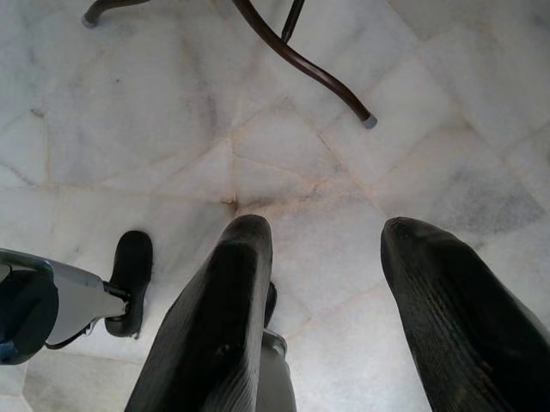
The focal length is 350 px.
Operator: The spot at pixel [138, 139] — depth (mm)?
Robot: around 698 mm
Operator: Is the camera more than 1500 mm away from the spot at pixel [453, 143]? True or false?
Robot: false
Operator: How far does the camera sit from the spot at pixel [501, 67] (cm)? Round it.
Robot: around 70 cm
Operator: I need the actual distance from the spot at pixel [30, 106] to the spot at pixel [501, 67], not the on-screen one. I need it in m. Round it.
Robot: around 0.97 m
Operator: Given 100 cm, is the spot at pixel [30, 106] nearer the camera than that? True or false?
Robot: true
